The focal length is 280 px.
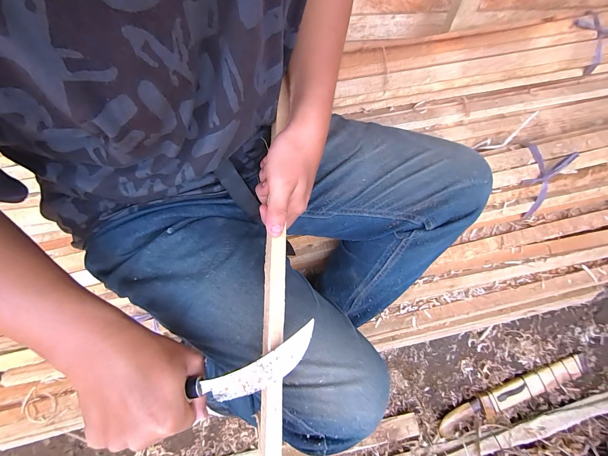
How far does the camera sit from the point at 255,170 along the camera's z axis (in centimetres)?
36.0

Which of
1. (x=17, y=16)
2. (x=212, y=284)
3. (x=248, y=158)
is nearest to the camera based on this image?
(x=17, y=16)

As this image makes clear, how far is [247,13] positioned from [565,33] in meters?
0.791

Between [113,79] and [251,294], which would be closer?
[113,79]

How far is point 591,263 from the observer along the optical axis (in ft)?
2.153

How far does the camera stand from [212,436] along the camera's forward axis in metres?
0.793

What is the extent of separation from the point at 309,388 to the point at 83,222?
1.011 ft

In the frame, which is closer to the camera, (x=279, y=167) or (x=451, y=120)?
(x=279, y=167)

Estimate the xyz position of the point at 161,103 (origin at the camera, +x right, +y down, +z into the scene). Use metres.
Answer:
(-0.104, -0.090, 0.203)

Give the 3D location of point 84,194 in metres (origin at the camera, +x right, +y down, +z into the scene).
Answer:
(-0.237, -0.036, 0.302)

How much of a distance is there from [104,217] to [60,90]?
180 mm

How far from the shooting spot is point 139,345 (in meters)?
0.232

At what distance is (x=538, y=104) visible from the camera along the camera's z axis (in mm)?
651

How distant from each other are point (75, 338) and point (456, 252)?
64.2 cm

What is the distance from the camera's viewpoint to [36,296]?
21.3 cm

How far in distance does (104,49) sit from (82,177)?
167mm

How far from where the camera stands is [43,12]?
13.7cm

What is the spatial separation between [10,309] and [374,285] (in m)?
0.412

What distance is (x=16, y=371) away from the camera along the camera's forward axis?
0.616m

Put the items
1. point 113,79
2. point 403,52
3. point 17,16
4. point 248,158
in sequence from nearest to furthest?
point 17,16 → point 113,79 → point 248,158 → point 403,52

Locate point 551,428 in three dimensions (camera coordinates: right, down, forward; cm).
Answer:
(67.9, 55.0, 76.9)

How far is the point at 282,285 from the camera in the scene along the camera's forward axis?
0.872 feet

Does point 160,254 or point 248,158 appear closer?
point 160,254
